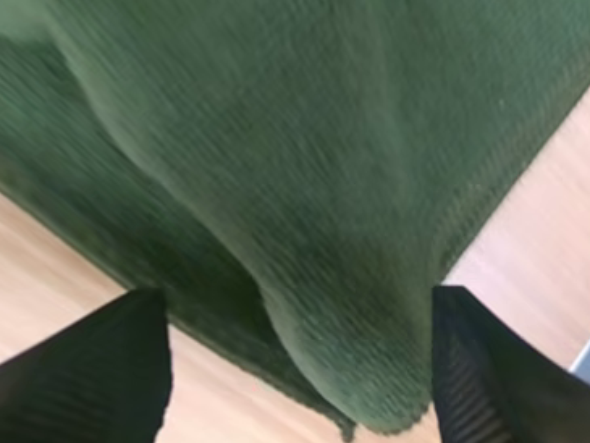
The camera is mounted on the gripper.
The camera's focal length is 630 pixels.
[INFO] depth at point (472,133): 7 in
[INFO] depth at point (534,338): 8 in
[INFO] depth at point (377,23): 7 in
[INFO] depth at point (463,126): 7 in
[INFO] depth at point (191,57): 6 in
